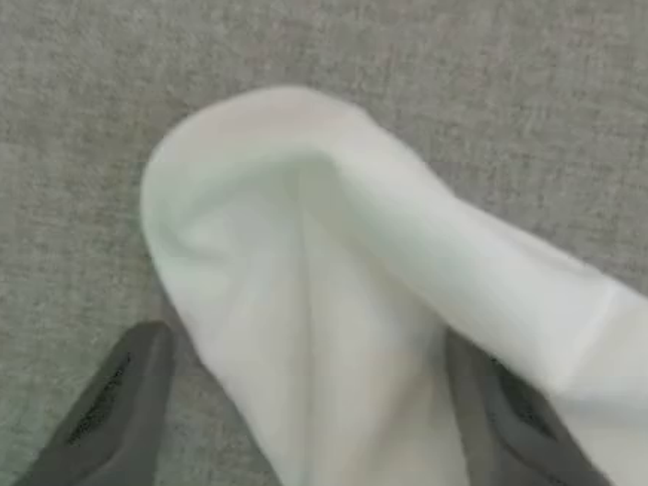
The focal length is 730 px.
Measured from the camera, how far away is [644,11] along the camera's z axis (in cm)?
12.2

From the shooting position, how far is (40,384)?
11.3cm

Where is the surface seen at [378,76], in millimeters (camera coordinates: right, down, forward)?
(8, -27, 120)

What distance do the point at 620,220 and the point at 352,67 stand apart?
0.160 ft

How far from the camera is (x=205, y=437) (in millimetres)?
108

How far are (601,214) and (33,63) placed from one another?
0.095m

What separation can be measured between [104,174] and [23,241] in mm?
17

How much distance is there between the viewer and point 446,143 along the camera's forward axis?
0.389 ft

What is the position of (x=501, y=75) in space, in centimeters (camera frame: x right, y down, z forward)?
(2.8, -2.7, 12.0)

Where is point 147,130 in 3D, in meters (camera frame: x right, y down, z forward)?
(-0.029, -0.018, 0.118)

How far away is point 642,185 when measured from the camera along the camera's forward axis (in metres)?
0.118

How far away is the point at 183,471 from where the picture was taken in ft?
0.353

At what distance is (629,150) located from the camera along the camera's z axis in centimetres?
11.9

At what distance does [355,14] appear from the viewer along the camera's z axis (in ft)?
0.398

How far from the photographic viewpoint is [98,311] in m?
0.114
